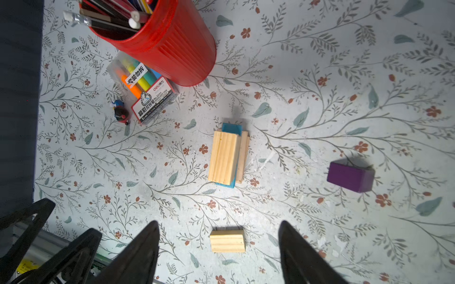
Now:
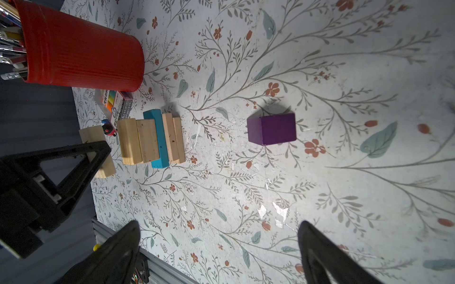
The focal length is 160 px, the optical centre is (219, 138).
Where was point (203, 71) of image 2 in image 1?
[295, 105]
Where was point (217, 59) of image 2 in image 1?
[315, 102]
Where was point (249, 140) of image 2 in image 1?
[328, 180]
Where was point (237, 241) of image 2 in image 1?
hidden
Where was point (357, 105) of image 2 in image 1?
[422, 179]
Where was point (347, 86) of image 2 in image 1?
[418, 165]
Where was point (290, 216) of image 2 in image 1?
[347, 248]
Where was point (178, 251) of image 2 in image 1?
[195, 273]
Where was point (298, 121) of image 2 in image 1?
[376, 177]
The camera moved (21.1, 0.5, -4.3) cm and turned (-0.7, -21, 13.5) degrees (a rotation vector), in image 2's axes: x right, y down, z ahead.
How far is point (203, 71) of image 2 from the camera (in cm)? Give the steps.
Same point in image 1: (295, 105)
Lens distortion: small
With the camera's turn undone = (295, 105) rotated by (0.7, 21, -13.5) degrees = (372, 63)
Disparity in x = 372 − 203 = 169 px
Pixels from centre = 372 − 219 = 153 px
Depth = (focal length × move right − pixels from centre × move ahead) / disparity = (160 × 21.1 − 153 × (-4.3)) / 169 = (3376 − (-657.9)) / 169 = 4033.9 / 169 = 23.9 cm
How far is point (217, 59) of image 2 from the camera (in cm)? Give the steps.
Same point in image 1: (315, 102)
Lens distortion: small, but non-square pixels can throw off triangulation
Estimated depth ≈ 22.1 cm
